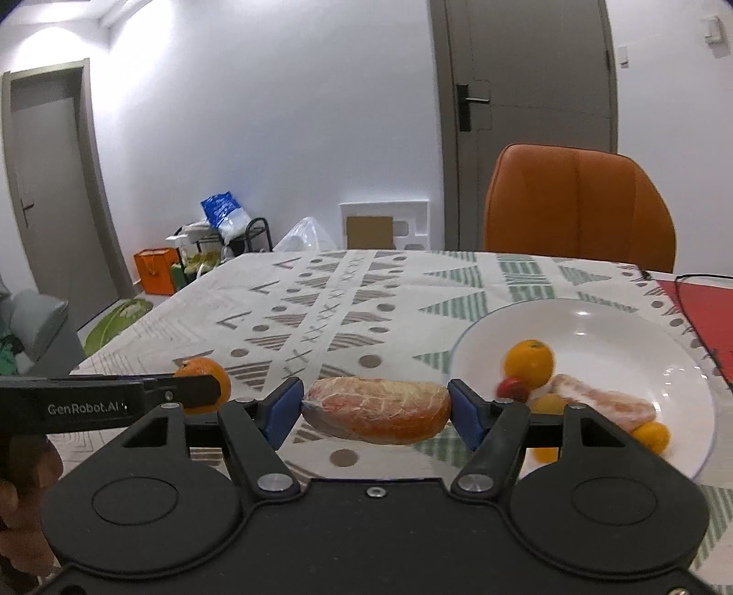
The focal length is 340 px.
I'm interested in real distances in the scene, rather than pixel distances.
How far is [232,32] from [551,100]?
173.1 centimetres

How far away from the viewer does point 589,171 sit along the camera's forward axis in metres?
0.621

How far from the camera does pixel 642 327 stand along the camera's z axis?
0.229 metres

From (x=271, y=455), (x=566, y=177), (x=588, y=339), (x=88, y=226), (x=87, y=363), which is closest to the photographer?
(x=271, y=455)

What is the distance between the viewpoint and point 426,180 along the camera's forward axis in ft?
5.203

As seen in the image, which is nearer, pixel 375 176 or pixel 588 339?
pixel 588 339

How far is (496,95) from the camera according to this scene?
129.6cm

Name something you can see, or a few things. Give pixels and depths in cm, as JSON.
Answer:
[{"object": "long grapefruit wedge", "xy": [377, 408], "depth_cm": 11.2}, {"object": "smooth orange chair", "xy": [580, 206], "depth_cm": 64.5}, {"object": "glossy white plate", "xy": [596, 321], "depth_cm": 25.5}, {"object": "small red fruit", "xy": [512, 388], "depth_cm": 21.3}]

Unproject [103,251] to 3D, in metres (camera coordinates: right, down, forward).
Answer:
(-2.135, -0.399, 2.016)

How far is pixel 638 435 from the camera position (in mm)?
160

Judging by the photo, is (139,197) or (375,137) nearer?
(375,137)

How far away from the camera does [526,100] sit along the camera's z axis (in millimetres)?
1265

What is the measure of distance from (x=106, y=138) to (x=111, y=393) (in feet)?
9.170

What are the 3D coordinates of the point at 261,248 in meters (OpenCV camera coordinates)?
(-0.686, -0.320, 1.939)

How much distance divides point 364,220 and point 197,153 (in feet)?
3.844

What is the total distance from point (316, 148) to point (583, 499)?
1.822 metres

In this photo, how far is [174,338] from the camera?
1.132 feet

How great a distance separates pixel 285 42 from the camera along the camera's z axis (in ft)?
4.441
